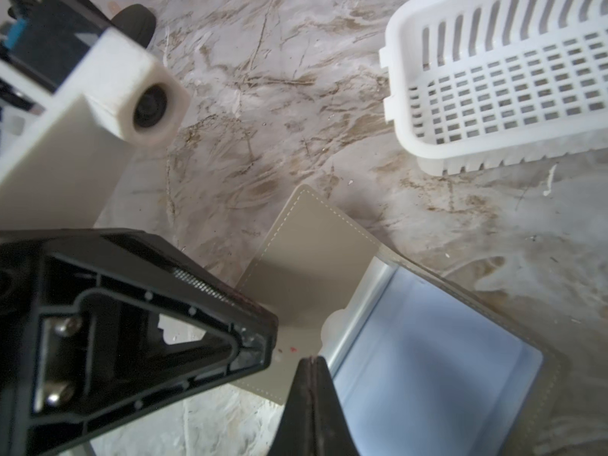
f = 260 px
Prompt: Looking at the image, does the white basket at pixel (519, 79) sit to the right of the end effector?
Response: Yep

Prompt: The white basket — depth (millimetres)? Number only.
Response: 155

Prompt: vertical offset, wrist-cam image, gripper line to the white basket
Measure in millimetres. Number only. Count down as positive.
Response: -93

